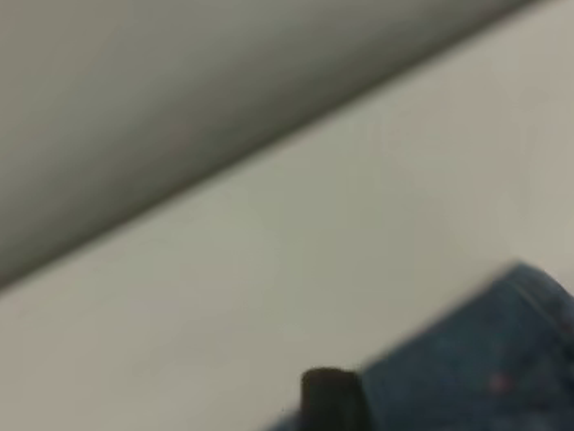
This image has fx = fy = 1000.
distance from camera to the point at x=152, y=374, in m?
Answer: roughly 0.431 m
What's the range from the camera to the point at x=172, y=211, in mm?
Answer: roughly 480 mm
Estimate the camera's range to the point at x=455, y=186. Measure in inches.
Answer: roughly 19.5 in
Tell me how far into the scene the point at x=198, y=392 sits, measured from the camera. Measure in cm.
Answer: roughly 42.6 cm
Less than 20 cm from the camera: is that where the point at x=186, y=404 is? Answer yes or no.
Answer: no
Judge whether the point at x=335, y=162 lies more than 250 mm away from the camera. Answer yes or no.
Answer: yes
